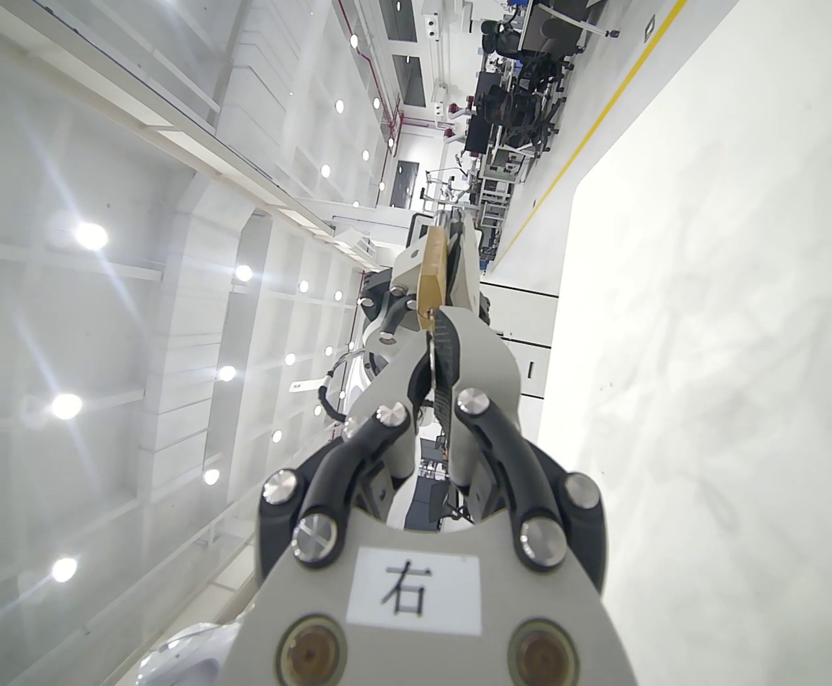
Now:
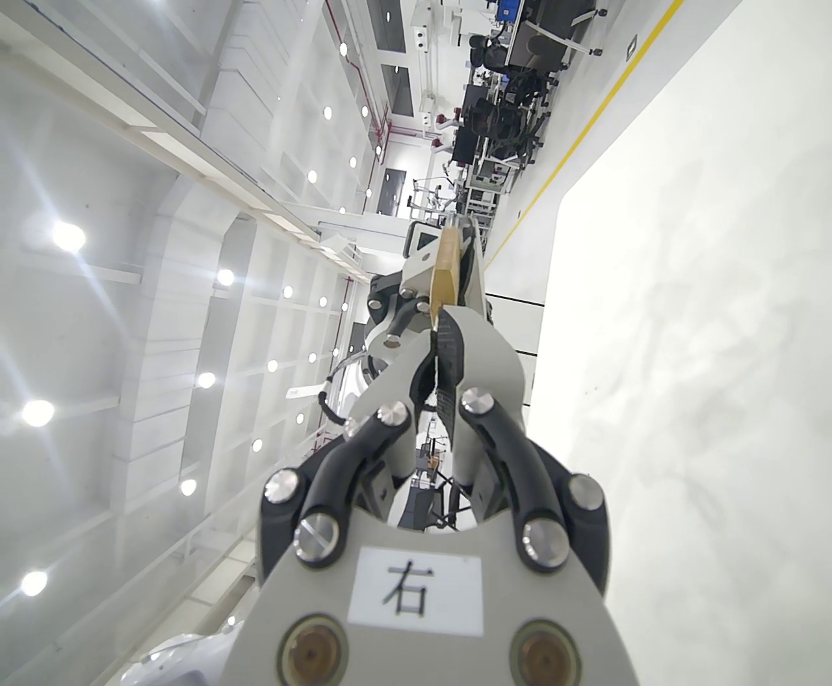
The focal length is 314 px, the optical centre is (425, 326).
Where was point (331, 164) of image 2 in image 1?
[344, 157]
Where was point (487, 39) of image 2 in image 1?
[500, 24]
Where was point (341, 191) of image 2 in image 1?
[354, 185]
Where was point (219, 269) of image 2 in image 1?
[237, 265]
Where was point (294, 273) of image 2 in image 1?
[310, 268]
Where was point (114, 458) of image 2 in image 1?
[140, 449]
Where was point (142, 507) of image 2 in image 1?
[167, 495]
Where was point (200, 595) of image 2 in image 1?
[223, 580]
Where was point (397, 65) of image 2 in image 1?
[408, 55]
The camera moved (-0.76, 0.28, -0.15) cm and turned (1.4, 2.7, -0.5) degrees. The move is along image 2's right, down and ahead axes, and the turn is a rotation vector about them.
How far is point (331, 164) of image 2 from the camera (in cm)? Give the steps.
Same point in image 1: (344, 157)
Lens distortion: small
With the camera's turn undone = (344, 157) rotated by (-1.4, -2.7, 0.5) degrees = (331, 164)
Parallax in x = 331 - 331 = 0 px, too small to triangulate
Estimated depth ≈ 605.6 cm
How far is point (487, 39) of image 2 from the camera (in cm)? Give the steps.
Same point in image 1: (500, 24)
Lens distortion: too large to triangulate
Estimated depth ≈ 347.7 cm
